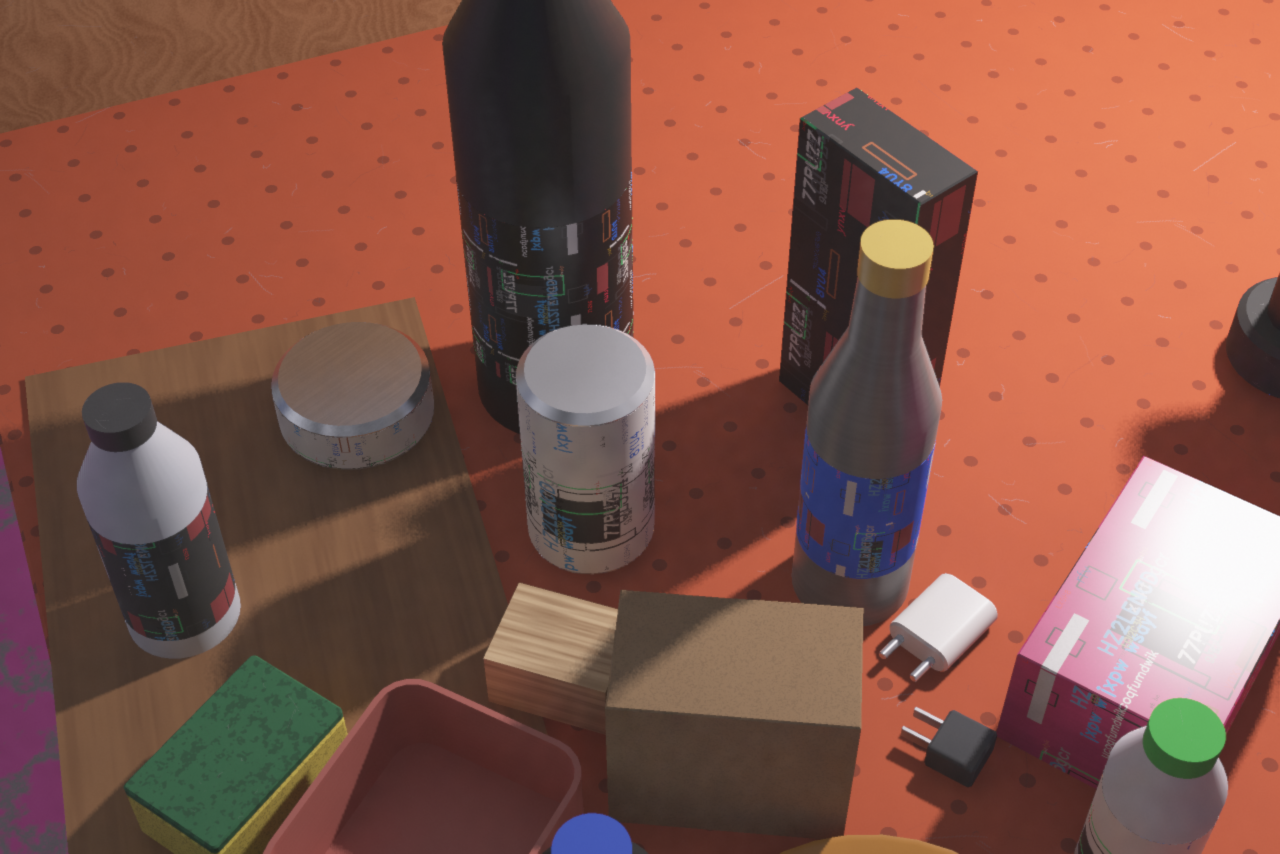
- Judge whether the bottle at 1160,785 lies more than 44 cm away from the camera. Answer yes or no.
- Yes.
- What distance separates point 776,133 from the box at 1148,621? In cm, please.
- About 46 cm.
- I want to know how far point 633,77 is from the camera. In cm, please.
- About 119 cm.
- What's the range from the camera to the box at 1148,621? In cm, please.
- About 81 cm.
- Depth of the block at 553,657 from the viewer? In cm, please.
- About 84 cm.
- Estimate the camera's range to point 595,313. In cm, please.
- About 92 cm.
